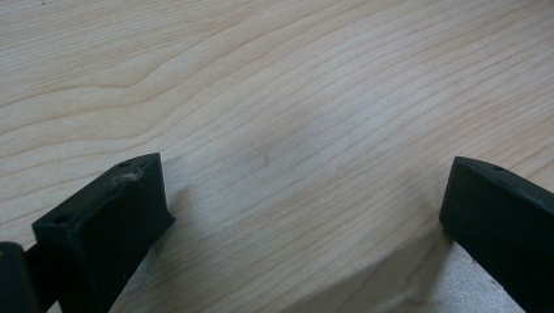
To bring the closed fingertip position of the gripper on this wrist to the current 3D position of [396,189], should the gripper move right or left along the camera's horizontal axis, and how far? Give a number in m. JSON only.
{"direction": "right", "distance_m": 0.033}

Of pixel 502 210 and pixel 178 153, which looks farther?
pixel 178 153

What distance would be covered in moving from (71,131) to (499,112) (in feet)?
0.56

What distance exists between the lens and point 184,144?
0.11 metres

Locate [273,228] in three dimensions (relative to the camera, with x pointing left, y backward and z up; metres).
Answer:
(0.001, -0.095, -0.024)

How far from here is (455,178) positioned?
0.255ft

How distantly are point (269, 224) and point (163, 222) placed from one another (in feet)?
0.11

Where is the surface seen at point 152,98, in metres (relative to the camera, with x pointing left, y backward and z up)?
(0.051, -0.117, 0.024)

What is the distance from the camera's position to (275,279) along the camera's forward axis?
8.9cm

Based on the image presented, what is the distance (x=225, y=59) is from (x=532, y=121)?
129 millimetres

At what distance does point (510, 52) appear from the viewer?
0.13 m

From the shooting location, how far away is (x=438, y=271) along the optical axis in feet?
0.29

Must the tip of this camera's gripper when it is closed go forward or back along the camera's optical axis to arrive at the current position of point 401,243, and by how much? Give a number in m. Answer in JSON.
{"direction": "back", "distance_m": 0.020}

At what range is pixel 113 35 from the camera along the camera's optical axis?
0.13 metres

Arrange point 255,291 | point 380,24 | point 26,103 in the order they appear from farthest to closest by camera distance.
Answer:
point 380,24 > point 26,103 > point 255,291

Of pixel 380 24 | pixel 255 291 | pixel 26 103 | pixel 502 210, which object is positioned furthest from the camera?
pixel 380 24

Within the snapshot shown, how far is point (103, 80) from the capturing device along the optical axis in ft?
0.39

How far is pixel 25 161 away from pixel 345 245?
12.0 cm

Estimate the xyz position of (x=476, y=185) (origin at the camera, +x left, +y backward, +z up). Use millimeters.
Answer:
(-50, -71, -7)

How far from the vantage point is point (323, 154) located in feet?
0.35

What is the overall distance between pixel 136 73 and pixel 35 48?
1.97 inches

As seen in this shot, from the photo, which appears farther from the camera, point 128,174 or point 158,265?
point 158,265

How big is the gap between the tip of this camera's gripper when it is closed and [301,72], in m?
0.04

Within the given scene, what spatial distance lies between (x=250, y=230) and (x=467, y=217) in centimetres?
6.4

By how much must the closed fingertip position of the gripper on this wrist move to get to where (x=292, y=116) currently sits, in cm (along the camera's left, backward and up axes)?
(0.4, 0.0, 2.3)

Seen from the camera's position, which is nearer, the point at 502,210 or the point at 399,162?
the point at 502,210

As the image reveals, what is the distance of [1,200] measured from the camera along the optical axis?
0.10 meters
